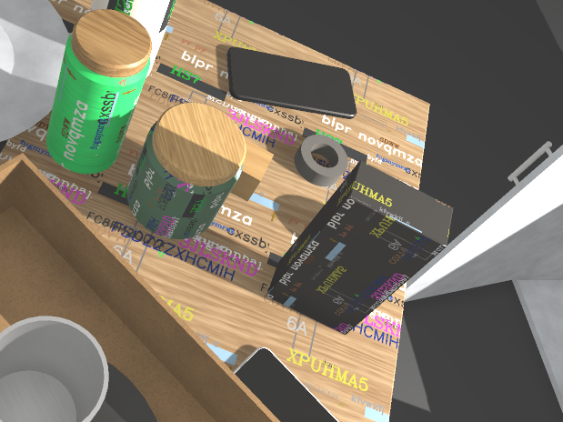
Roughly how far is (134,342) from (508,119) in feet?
6.28

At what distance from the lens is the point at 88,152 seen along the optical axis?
0.65 m

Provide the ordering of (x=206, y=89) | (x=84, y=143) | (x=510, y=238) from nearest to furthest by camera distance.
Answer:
(x=84, y=143)
(x=206, y=89)
(x=510, y=238)

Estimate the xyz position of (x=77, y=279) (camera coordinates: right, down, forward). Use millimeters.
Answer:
(-173, 58, 629)

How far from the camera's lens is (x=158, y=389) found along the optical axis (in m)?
0.61

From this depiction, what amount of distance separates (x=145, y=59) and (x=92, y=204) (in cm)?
15.9

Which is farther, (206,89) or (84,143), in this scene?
(206,89)

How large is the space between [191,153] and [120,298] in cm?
13.3

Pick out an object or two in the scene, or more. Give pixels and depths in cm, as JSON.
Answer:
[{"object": "box", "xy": [360, 248], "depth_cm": 60.0}, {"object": "phone", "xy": [290, 83], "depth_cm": 84.3}, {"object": "jar", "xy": [97, 90], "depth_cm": 58.6}]

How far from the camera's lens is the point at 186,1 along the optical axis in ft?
2.83

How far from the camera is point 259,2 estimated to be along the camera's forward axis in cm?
215.6

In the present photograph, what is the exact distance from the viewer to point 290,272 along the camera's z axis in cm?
65.3

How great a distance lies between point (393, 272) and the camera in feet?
2.01

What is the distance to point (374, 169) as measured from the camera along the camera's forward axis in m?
0.58

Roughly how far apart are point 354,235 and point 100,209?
0.24 metres

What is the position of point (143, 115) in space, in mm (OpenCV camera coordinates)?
(-141, -97, 750)

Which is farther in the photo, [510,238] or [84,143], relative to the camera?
[510,238]

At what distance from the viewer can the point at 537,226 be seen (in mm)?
1598
